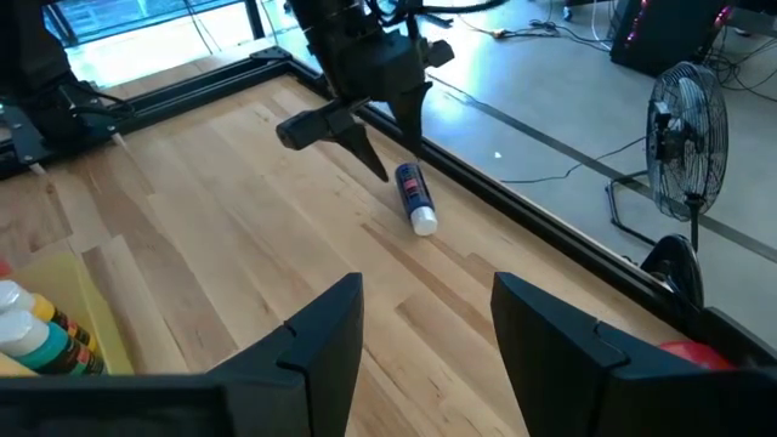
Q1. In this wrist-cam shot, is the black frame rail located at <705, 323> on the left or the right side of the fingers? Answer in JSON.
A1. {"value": "right"}

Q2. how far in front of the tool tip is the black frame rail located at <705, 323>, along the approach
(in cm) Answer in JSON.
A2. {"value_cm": 18.2}

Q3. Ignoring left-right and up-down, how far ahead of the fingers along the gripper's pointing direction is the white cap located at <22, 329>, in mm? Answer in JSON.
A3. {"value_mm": 130}

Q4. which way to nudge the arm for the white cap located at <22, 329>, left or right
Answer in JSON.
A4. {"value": "left"}

